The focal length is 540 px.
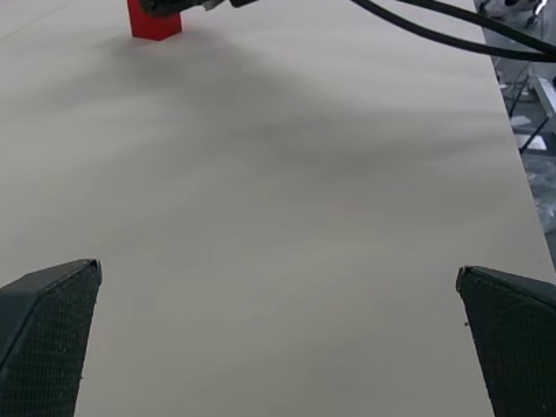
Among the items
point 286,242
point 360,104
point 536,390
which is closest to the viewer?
point 536,390

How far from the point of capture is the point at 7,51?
1.496 feet

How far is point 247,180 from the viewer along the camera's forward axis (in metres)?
0.274

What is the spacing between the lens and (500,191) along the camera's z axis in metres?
0.265

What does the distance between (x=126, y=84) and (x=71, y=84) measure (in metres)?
0.042

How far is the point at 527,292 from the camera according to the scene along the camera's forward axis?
0.083 metres

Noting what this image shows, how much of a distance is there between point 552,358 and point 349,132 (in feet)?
0.814

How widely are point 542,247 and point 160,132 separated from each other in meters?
0.210

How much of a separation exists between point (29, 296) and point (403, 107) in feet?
0.973

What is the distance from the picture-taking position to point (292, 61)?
1.316 ft

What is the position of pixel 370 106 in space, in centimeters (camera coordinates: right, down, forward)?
(5.6, -6.2, 34.0)

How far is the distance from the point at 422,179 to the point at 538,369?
0.667ft

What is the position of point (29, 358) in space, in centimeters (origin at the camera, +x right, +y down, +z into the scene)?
(-3.2, 1.9, 6.5)

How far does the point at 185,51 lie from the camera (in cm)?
43.0

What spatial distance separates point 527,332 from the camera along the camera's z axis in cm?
8.1

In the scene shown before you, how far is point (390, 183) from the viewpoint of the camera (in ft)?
0.887

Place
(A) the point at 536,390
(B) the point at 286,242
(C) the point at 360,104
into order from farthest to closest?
(C) the point at 360,104
(B) the point at 286,242
(A) the point at 536,390

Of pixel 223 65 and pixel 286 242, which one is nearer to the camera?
pixel 286 242

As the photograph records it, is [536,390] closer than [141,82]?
Yes

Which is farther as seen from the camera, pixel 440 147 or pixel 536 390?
pixel 440 147

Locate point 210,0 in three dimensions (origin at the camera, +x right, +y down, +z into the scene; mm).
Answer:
(-53, -159, 422)

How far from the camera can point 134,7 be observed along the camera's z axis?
17.62 inches
